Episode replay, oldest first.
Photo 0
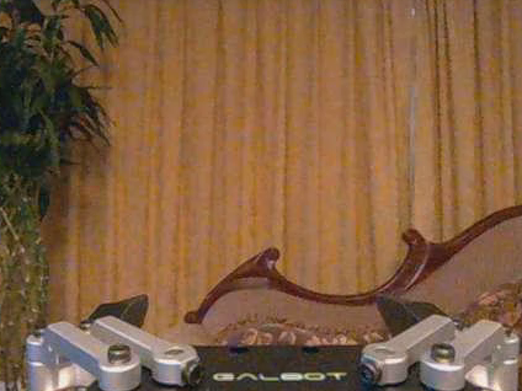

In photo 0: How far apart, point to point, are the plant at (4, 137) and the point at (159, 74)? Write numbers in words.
ninety-seven centimetres
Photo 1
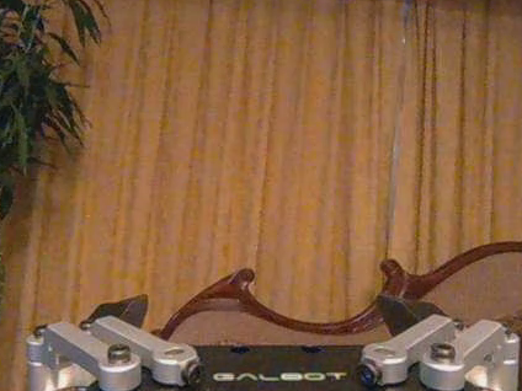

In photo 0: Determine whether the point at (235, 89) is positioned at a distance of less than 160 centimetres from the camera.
no
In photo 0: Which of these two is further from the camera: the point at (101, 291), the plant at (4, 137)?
the point at (101, 291)
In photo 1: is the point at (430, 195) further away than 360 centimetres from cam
no
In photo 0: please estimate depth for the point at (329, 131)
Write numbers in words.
two hundred forty-eight centimetres
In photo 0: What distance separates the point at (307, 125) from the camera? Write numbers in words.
two hundred forty-eight centimetres
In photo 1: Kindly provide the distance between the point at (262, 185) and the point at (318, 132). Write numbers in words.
thirty-nine centimetres
